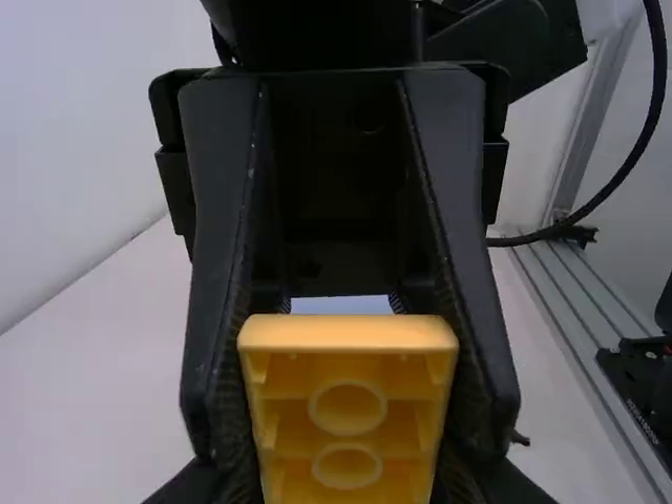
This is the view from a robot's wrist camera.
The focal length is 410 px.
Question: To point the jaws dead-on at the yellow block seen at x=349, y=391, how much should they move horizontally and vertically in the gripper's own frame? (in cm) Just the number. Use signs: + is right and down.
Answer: 0.0, -2.2

